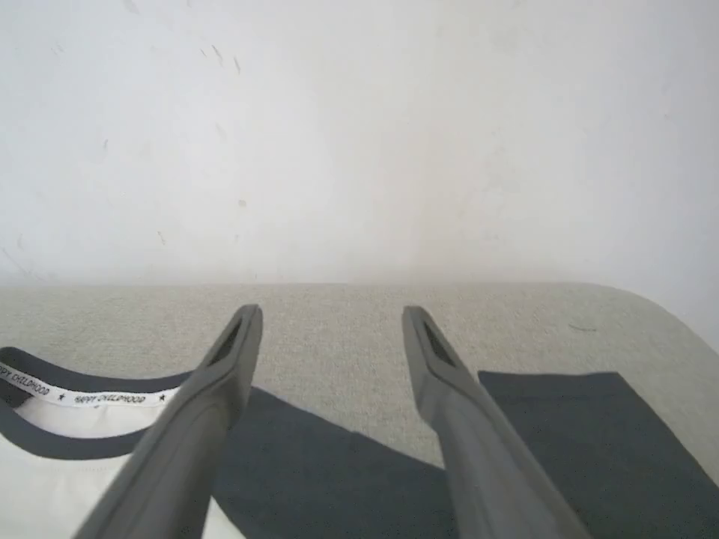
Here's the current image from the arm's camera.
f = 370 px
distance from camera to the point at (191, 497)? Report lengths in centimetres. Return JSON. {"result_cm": 6.3}
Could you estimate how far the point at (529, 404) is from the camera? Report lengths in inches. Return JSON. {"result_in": 9.6}
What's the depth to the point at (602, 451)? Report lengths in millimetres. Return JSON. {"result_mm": 217}
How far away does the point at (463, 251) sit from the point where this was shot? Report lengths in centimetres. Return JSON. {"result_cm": 47.8}
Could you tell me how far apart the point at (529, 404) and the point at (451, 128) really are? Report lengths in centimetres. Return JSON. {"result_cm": 27.8}
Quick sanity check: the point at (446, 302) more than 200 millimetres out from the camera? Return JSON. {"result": true}
